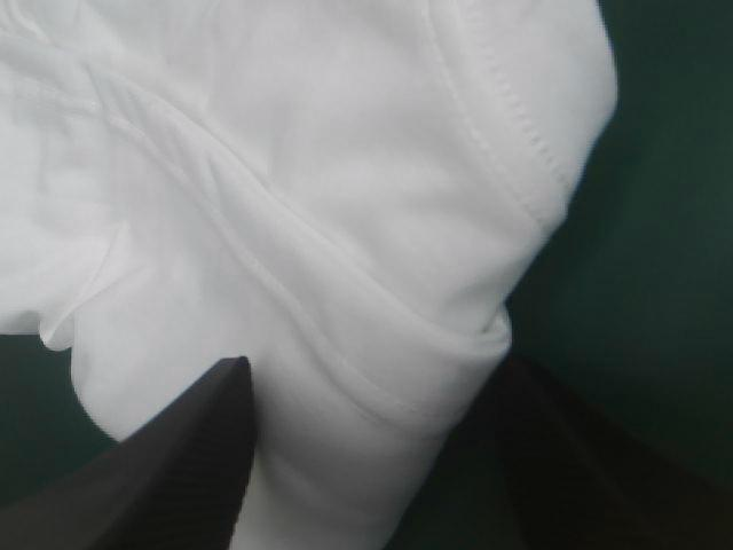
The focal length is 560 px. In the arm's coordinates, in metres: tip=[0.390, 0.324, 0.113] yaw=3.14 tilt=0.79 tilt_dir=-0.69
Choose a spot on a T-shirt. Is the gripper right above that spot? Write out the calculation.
T-shirt: pixel (345, 206)
Where the gripper would land: (371, 396)
Gap right in the image ≈ 0.004 m
Gap up in the image ≈ 0.040 m
Image right, in the arm's axes = (cos(yaw), sin(yaw)) = (cos(3.14), sin(3.14)) = (-1.000, 0.002)
Image up, in the arm's axes = (-sin(yaw), cos(yaw)) = (-0.002, -1.000)
Move = gap right × image right + gap up × image up = 0.004 × (-1.000, 0.002) + 0.040 × (-0.002, -1.000) = (-0.004, -0.040) m
New position = tip + move = (0.390, 0.324) + (-0.004, -0.040) = (0.386, 0.284) m
Length of the move = √((-0.004)² + (-0.040)²) = 0.040 m
Lined up (within 0.02 m)? 0.040 ≥ 0.02, so no
